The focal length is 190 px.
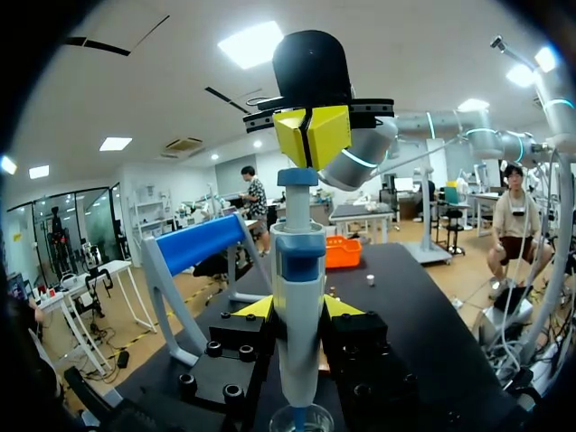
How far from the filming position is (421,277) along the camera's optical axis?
1.552ft

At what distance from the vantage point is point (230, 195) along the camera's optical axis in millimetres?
6056

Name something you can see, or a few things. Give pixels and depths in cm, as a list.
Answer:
- pipette (298, 270): 8.1 cm

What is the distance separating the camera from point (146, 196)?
379.2 cm

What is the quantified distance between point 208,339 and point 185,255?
0.766 ft

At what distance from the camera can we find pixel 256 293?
1.933 feet

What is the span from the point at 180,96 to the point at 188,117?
69.7cm

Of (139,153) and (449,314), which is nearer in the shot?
(449,314)

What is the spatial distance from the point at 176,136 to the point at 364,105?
4080 mm

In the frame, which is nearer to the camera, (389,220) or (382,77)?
(382,77)

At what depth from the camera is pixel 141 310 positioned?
1.692 metres

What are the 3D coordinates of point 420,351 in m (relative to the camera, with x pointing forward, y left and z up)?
(0.222, -0.240, -0.247)

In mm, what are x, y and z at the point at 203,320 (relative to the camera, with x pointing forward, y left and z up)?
(443, 239, -288)

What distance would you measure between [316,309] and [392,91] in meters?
3.596

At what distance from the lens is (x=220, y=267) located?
1.745 metres

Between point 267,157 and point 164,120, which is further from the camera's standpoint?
point 267,157

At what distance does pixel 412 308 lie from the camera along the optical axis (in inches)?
13.88

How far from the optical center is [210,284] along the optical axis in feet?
8.109
